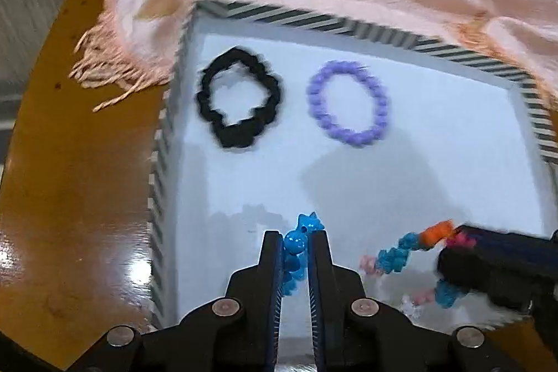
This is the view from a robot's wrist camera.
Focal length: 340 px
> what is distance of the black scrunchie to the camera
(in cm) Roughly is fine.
21 centimetres
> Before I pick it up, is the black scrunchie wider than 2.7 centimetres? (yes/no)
yes
